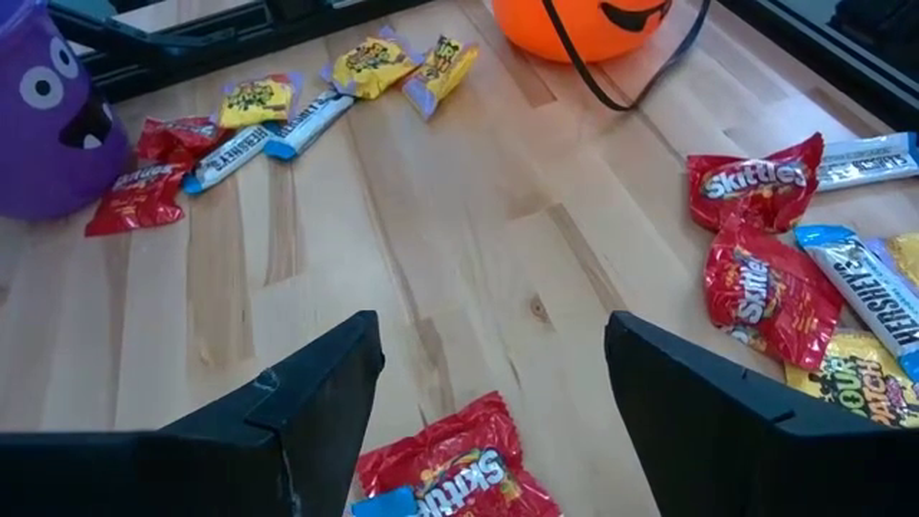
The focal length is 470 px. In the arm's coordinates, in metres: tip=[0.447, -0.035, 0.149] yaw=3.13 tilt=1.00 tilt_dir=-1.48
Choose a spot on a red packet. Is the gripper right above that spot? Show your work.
Red packet: at (460, 467)
Going straight down, the gripper lands at: (527, 470)
Gap right in the image ≈ -0.031 m
Gap up in the image ≈ 0.001 m
Image right, in the arm's axes = (cos(yaw), sin(yaw)) = (cos(3.13), sin(3.13)) = (-1.000, 0.012)
Image up, in the arm's axes = (-sin(yaw), cos(yaw)) = (-0.012, -1.000)
Move = gap right × image right + gap up × image up = -0.031 × (-1.000, 0.012) + 0.001 × (-0.012, -1.000) = (0.031, -0.001) m
New position = tip + move = (0.447, -0.035) + (0.031, -0.001) = (0.478, -0.036) m
Length of the move = √(0.031² + (-0.001)²) = 0.031 m
Lined up (within 0.02 m)? 0.031 ≥ 0.02, so no
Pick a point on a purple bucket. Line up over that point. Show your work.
Purple bucket: at (42, 117)
Going straight down, the gripper lands at: (527, 470)
Gap right in the image ≈ -0.306 m
Gap up in the image ≈ 0.211 m
Image right, in the arm's axes = (cos(yaw), sin(yaw)) = (cos(3.13), sin(3.13)) = (-1.000, 0.012)
Image up, in the arm's axes = (-sin(yaw), cos(yaw)) = (-0.012, -1.000)
Move = gap right × image right + gap up × image up = -0.306 × (-1.000, 0.012) + 0.211 × (-0.012, -1.000) = (0.303, -0.215) m
New position = tip + move = (0.447, -0.035) + (0.303, -0.215) = (0.750, -0.250) m
Length of the move = √(0.303² + (-0.215)²) = 0.372 m
Lined up to begin with (within 0.02 m)? 0.372 ≥ 0.02, so no
